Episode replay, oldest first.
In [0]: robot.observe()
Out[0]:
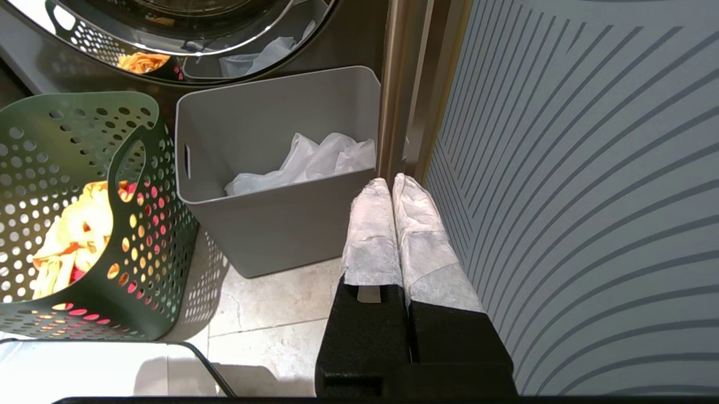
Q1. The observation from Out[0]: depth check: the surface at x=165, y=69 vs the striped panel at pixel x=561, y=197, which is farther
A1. The surface at x=165, y=69.

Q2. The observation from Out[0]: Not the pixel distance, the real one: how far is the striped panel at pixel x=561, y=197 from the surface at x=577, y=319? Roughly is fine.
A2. 3 inches.

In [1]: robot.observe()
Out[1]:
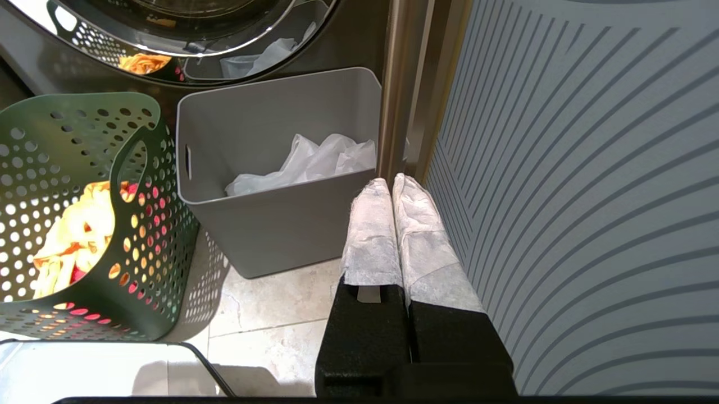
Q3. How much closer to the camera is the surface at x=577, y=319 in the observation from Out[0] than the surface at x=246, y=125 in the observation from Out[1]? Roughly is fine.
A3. 21 inches.

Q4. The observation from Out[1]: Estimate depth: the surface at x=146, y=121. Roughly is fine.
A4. 27 inches.

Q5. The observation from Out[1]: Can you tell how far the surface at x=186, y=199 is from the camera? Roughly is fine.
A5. 21 inches.

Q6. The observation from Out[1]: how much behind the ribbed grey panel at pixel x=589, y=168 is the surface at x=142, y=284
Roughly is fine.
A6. 15 inches.

